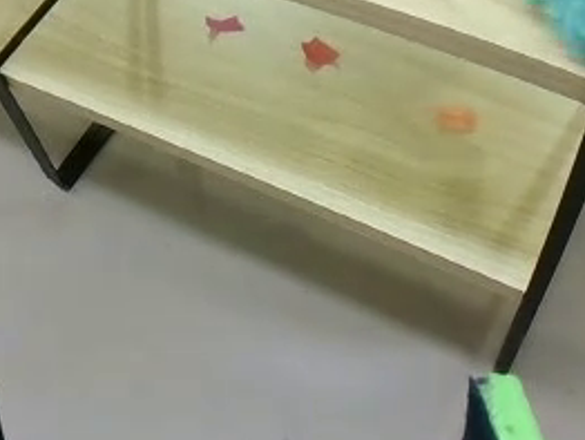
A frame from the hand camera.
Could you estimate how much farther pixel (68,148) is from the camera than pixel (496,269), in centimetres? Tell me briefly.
26.7 cm more distance.
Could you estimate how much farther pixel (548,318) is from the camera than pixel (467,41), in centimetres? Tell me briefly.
29.0 cm more distance.
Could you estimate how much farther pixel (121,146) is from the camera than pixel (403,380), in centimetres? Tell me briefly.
12.6 cm more distance.
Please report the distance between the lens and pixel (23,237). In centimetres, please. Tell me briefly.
Depth: 67.0 cm.
